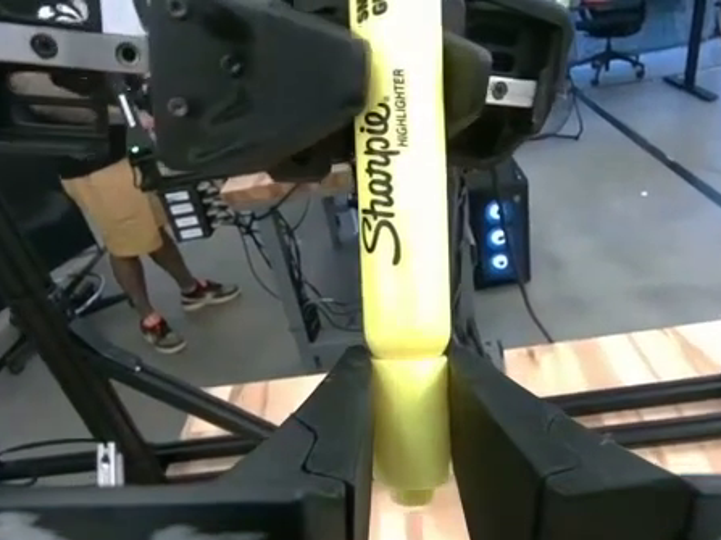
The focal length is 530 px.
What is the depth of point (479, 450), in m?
0.085
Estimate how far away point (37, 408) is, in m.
2.190
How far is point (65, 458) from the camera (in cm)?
66.1
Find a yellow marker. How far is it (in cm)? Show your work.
Position in the image: (400, 123)
Opposite edges: (361, 253), (446, 250)
Span in pixels = √((446 − 361)² + (253 − 250)²) = 85 px
Actual span ≈ 1.6 cm
Depth = focal length × actual span / span in pixels = 530 × 1.6 / 85 = 10.0 cm
